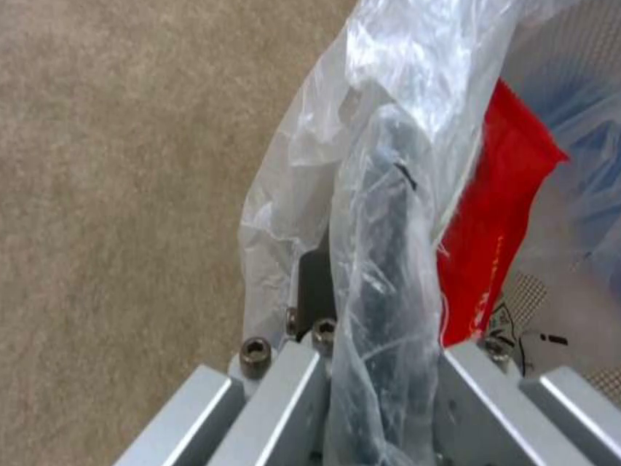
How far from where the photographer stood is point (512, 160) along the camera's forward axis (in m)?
0.16

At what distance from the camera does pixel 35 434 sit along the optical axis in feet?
0.95

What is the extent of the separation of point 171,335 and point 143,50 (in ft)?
0.85

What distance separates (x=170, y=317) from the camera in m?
0.35

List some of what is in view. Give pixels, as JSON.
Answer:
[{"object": "crinkly bag", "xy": [373, 223]}]

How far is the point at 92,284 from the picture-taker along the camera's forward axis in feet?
1.10

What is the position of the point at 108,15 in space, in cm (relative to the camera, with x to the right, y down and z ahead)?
(-23.9, -19.3, 42.6)

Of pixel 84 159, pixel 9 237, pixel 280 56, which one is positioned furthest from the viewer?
pixel 280 56

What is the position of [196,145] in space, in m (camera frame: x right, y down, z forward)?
(-0.131, -0.075, 0.413)

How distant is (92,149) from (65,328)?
14.2cm

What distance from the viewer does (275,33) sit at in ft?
1.64

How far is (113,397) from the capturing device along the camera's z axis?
0.31 metres

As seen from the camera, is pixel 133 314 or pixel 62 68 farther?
pixel 62 68

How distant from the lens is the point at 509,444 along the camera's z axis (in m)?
0.07

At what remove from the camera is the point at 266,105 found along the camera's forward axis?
460mm

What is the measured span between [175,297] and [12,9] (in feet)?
0.98

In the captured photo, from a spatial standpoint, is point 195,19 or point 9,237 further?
point 195,19

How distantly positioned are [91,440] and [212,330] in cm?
12.2
